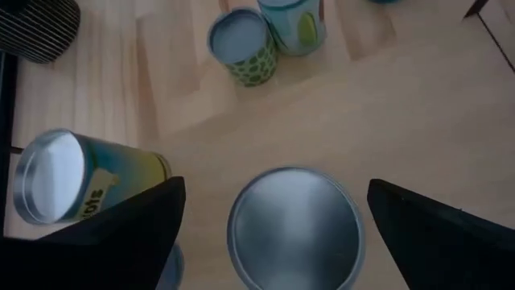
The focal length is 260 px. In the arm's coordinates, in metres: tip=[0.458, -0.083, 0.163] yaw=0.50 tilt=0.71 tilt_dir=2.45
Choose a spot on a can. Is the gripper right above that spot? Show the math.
Can: at (294, 16)
Spot straight below the gripper: (314, 211)
Gap right in the picture ≈ -0.003 m
Gap up in the picture ≈ 0.163 m
Picture right, in the arm's axes = (cos(yaw), sin(yaw)) = (cos(0.50), sin(0.50)) = (0.878, 0.479)
Picture up, in the arm's axes = (-sin(yaw), cos(yaw)) = (-0.479, 0.878)
Move = gap right * picture right + gap up * picture up = -0.003 * (0.878, 0.479) + 0.163 * (-0.479, 0.878) = (-0.081, 0.142) m
Goal = tip + move = (0.458, -0.083) + (-0.081, 0.142) = (0.377, 0.059) m
Distance to move = sqrt((-0.081)^2 + 0.142^2) = 0.163 m
Lined up (within 0.02 m)? 0.163 >= 0.02, so no
